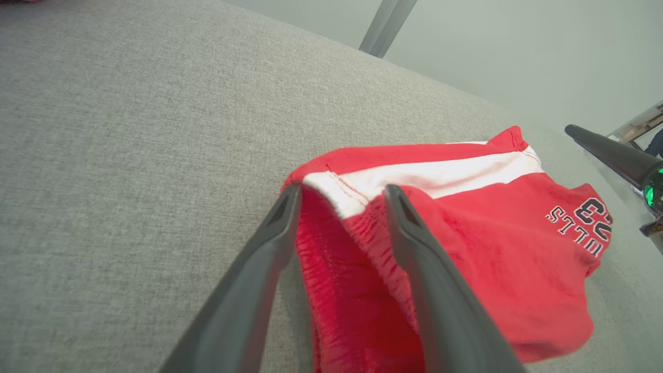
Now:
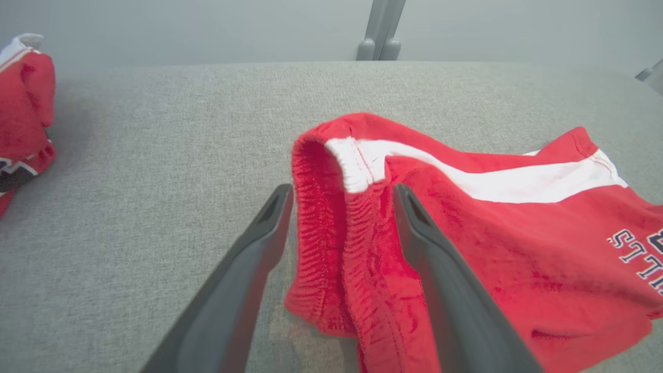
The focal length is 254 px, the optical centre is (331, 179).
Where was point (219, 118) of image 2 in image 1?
[221, 27]
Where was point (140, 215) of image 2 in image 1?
[122, 61]
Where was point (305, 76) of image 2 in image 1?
[306, 32]
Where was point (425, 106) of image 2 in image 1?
[402, 87]
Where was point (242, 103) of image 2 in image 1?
[245, 26]
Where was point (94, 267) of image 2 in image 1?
[60, 82]
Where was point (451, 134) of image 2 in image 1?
[419, 111]
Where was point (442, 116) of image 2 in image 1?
[414, 98]
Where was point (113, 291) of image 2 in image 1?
[73, 106]
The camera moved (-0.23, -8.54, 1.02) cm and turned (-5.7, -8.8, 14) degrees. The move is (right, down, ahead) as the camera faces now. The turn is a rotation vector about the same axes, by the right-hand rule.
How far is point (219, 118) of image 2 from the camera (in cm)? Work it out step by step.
Match in image 1: (221, 27)
Lens distortion: small
With the camera's turn undone = (221, 27) rotated by (5.7, 8.8, -14) degrees = (224, 29)
Shift in y = 29 - 118 = -89 px
Pixels from centre = 29 - 179 = -150 px
Depth = (focal length · move down - pixels from centre · move ahead) / shift = (254 · (-8.54) - (-150) · 1.02) / (-89) = (-2169.16 - (-153)) / (-89) = -2016.16 / (-89) = 22.7 cm
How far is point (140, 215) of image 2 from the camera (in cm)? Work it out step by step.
Match in image 1: (122, 61)
Lens distortion: too large to triangulate
Estimated depth ≈ 16.4 cm
